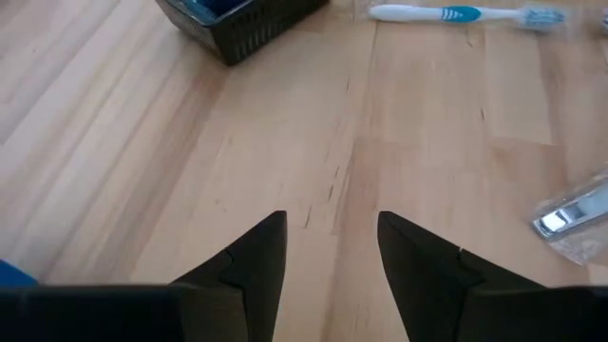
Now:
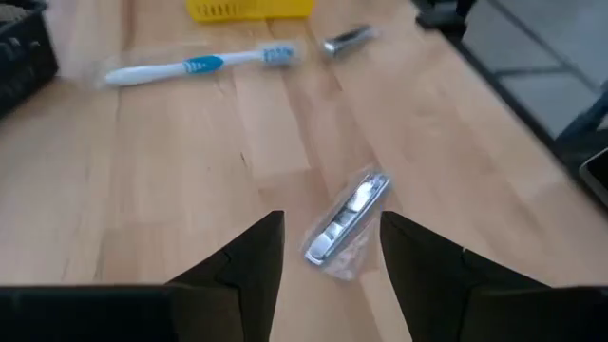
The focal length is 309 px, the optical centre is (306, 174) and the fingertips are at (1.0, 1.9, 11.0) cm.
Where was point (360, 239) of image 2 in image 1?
[599, 232]
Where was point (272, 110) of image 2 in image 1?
[520, 75]
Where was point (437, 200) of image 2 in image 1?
out of view
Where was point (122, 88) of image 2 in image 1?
[378, 22]
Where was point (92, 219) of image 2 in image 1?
[348, 125]
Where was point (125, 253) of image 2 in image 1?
[372, 160]
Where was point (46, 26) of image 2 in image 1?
out of view
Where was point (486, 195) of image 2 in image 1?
out of view
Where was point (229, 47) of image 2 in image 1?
[494, 1]
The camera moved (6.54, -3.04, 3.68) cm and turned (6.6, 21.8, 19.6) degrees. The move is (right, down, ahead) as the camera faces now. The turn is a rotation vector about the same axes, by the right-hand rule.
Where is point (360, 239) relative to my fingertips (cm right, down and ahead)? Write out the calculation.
In image 1: (599, 232)
Lens distortion: small
Without the rotation = (599, 232) rotated by (-6.6, -21.8, -19.6) degrees = (439, 189)
Disparity in x = 439 - 360 = 79 px
Pixels from centre = 439 - 306 = 133 px
Depth = (focal length * move right - pixels from centre * move ahead) / disparity = (309 * 6.54 - 133 * 3.68) / 79 = (2020.86 - 489.44) / 79 = 1531.42 / 79 = 19.4 cm
Right of the camera = (x - centre x) * depth / focal length = (360 - 306) * 19.4 / 309 = 3.4 cm
Down from the camera = (y - centre y) * depth / focal length = (239 - 174) * 19.4 / 309 = 4.1 cm
Offset = (right, down, depth) - fingertips = (3.4, 4.1, 19.4) - (1.0, 1.9, 11.0) = (2.4, 2.2, 8.4) cm
Between the fingers? no
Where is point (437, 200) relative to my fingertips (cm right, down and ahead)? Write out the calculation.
In image 1: out of view, so can't triangulate
Depth by eye ≈ 21.4 cm
Right of the camera = (x - centre x) * depth / focal length = (437 - 306) * 21.4 / 309 = 9.1 cm
Down from the camera = (y - centre y) * depth / focal length = (200 - 174) * 21.4 / 309 = 1.8 cm
Offset = (right, down, depth) - fingertips = (9.1, 1.8, 21.4) - (1.0, 1.9, 11.0) = (8.1, -0.1, 10.4) cm
Between the fingers? no
